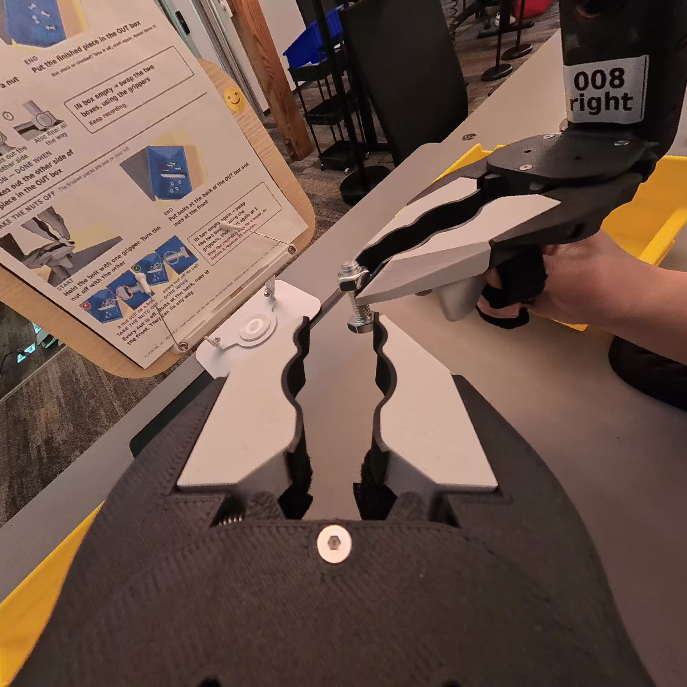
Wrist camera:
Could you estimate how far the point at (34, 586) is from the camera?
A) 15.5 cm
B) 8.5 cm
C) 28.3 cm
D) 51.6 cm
C
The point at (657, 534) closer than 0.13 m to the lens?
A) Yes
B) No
B
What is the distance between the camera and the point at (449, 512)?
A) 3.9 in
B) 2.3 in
B
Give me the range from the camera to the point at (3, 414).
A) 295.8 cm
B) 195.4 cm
B
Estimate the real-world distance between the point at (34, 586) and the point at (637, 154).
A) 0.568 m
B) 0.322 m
A
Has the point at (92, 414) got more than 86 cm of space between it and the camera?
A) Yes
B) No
A
